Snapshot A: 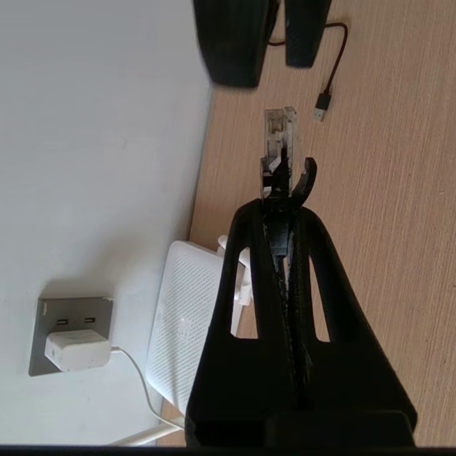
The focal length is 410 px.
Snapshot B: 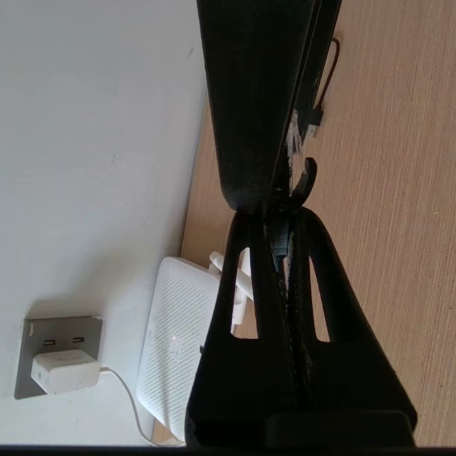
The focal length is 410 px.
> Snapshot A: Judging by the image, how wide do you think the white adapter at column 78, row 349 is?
Roughly 44 mm.
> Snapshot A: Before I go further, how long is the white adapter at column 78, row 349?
Somewhere around 70 mm.
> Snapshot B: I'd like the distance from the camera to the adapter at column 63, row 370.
Depth: 428 mm.
